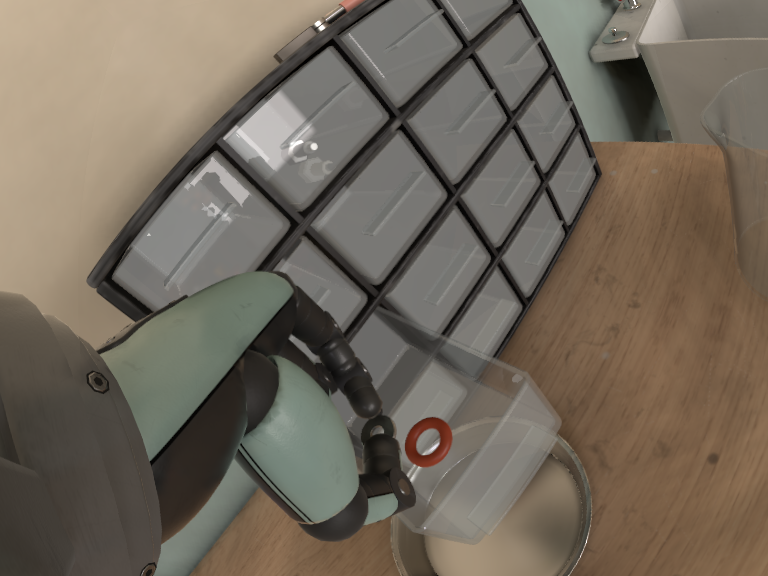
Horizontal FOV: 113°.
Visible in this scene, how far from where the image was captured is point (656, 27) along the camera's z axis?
614 mm

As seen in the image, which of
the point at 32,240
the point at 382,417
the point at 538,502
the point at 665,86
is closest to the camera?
the point at 382,417

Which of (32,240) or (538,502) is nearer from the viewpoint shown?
(538,502)

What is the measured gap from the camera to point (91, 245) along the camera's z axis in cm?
29.0

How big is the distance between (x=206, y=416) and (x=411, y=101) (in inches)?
9.48

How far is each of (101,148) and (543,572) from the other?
0.49 m

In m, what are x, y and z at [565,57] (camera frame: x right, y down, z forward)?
(0.354, -0.449, 0.610)

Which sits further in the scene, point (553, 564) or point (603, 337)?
point (603, 337)

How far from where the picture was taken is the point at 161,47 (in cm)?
28.2

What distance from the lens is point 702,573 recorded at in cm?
13.5

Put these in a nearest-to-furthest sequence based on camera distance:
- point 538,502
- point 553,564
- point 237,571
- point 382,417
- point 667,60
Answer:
point 382,417
point 553,564
point 538,502
point 237,571
point 667,60

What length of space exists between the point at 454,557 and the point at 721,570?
0.633 ft

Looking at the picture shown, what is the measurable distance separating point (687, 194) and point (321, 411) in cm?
41.0

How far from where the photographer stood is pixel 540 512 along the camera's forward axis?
22.7 centimetres

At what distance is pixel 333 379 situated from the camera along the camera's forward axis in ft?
0.58

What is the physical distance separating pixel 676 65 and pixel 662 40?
0.22 metres

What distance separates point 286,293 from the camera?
0.12 m

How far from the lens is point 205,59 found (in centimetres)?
30.9

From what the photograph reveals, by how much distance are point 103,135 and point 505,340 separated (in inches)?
16.71

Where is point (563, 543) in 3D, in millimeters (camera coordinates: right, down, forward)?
(120, 170, 202)

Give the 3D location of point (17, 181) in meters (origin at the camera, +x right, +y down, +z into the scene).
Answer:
(-0.334, -0.097, 0.234)

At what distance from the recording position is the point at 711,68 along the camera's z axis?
468 mm

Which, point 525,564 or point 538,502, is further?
point 538,502
